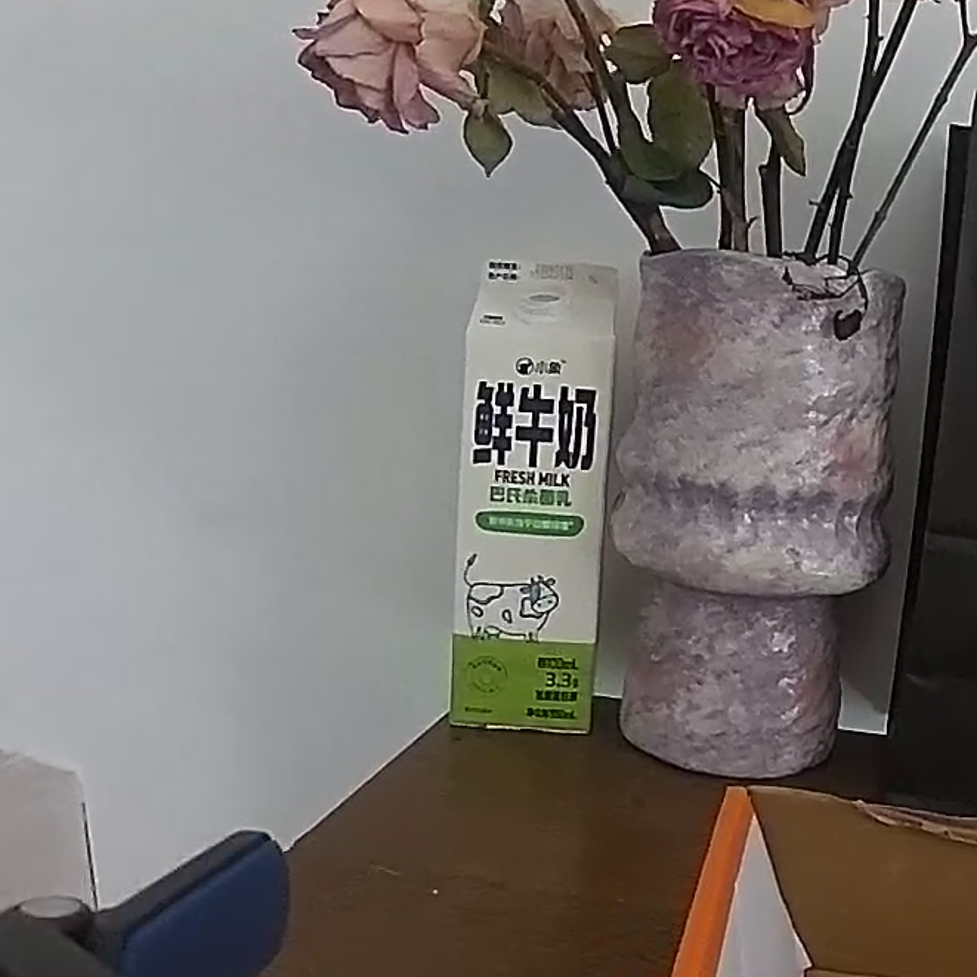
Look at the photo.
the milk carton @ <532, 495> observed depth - 53.8cm
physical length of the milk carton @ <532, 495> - 23.8cm
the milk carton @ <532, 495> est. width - 7.1cm
